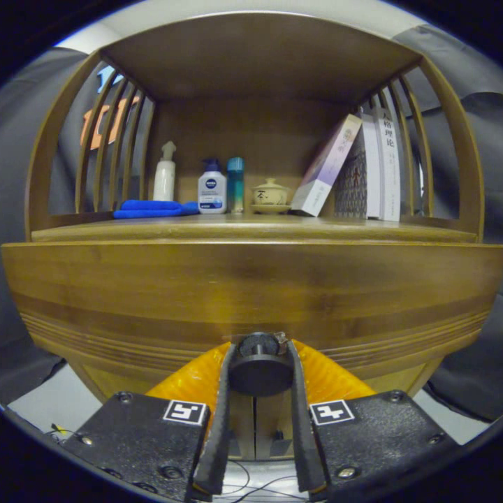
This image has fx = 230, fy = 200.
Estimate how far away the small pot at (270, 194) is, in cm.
48.0
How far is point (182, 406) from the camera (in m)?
0.063
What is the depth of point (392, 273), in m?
0.147
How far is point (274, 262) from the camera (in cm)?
14.0
